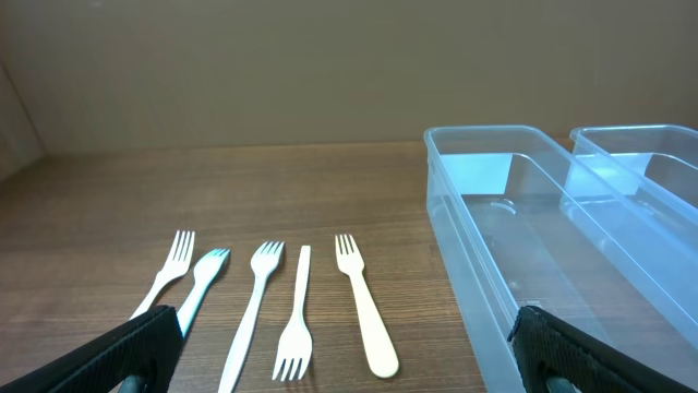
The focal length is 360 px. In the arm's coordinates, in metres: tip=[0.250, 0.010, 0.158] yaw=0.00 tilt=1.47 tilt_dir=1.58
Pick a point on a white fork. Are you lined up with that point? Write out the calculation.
White fork: at (295, 353)
Where the gripper would land if lowered vertically: below the image
Gap right in the image ≈ -0.047 m
Gap up in the image ≈ 0.106 m
Image right, in the arm's axes = (cos(yaw), sin(yaw)) = (cos(0.00), sin(0.00)) = (1.000, 0.000)
Image up, in the arm's axes = (-sin(yaw), cos(yaw)) = (0.000, 1.000)
Move = gap right × image right + gap up × image up = -0.047 × (1.000, 0.000) + 0.106 × (0.000, 1.000) = (-0.047, 0.106) m
Target = tip + move = (0.250, 0.010) + (-0.047, 0.106) = (0.203, 0.116) m
Distance to move = √((-0.047)² + 0.106²) = 0.116 m
Lined up (within 0.02 m)? 0.116 ≥ 0.02, so no
